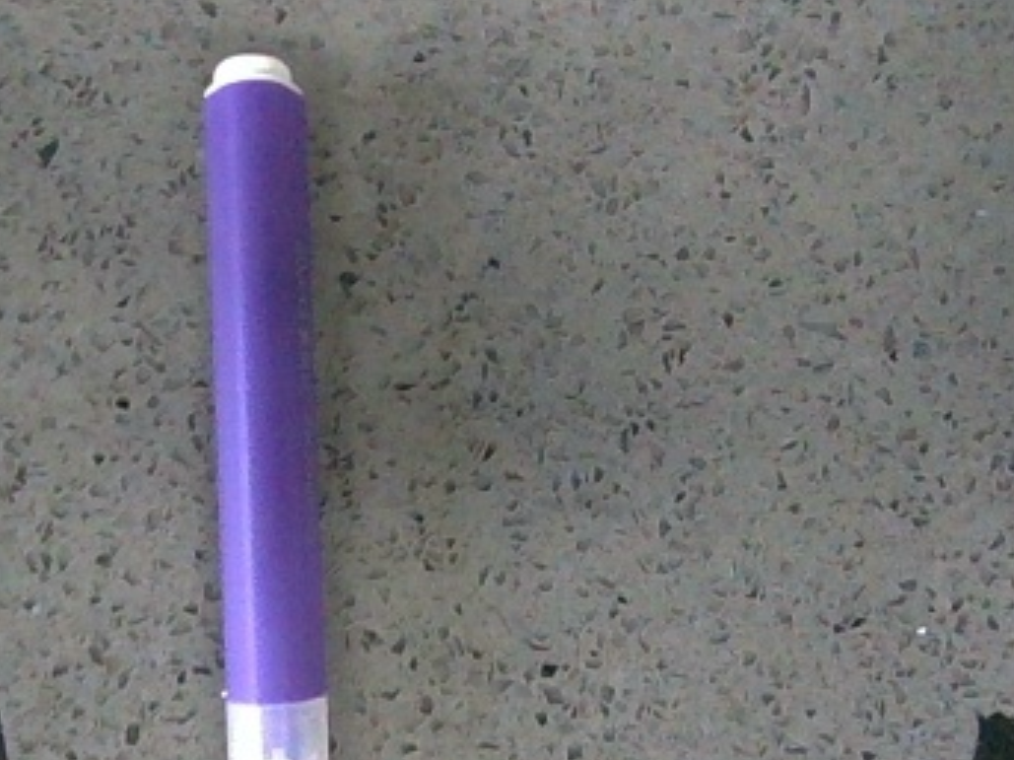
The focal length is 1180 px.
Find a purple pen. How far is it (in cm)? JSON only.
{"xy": [270, 631], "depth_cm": 17.1}
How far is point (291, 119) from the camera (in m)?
0.179
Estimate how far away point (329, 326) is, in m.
0.187
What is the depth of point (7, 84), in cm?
18.6
